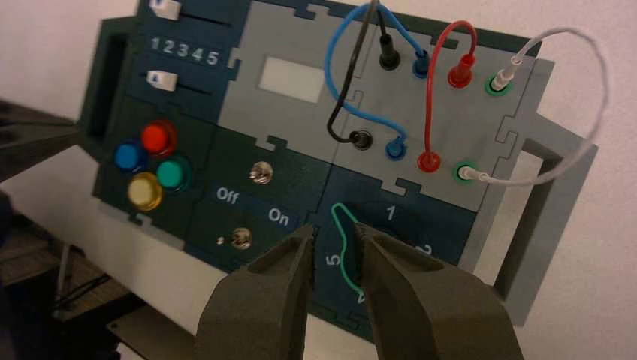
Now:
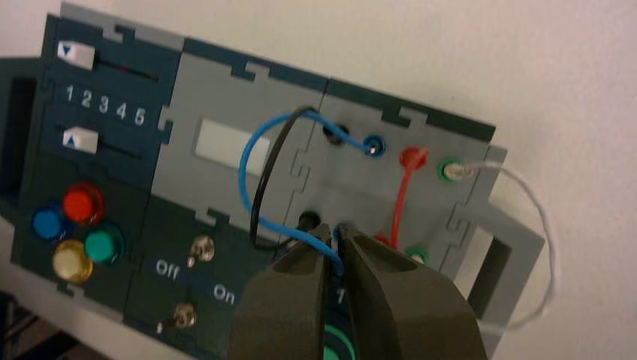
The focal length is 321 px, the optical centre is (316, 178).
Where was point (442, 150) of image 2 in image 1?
[489, 67]
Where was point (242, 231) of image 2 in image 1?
[299, 154]
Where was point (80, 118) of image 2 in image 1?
[161, 63]
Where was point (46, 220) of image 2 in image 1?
[126, 153]
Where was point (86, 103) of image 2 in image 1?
[167, 51]
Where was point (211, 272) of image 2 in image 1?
[268, 196]
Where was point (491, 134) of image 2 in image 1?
[537, 49]
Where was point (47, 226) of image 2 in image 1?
[126, 158]
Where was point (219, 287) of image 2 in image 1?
[275, 210]
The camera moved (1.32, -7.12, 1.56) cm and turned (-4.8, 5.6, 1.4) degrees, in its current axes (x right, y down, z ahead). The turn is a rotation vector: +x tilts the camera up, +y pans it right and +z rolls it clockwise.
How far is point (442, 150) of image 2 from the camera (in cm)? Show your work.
In image 1: (489, 67)
Lens distortion: small
With the camera's turn undone = (489, 67) rotated by (4.8, -5.6, -1.4) degrees = (452, 38)
Shift in y = 38 - 150 = -112 px
Pixels from centre = 38 - 178 = -140 px
Depth = (focal length * move down - pixels from centre * move ahead) / shift = (321 * (-7.12) - (-140) * 1.56) / (-112) = (-2285.52 - (-218.4)) / (-112) = -2067.12 / (-112) = 18.5 cm
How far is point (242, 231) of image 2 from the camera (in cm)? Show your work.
In image 1: (299, 154)
Lens distortion: small
With the camera's turn undone = (299, 154) rotated by (4.8, -5.6, -1.4) degrees = (266, 127)
Shift in y = 127 - 231 = -104 px
Pixels from centre = 127 - 178 = -51 px
Depth = (focal length * move down - pixels from centre * move ahead) / shift = (321 * (-7.12) - (-51) * 1.56) / (-104) = (-2285.52 - (-79.56)) / (-104) = -2205.96 / (-104) = 21.2 cm
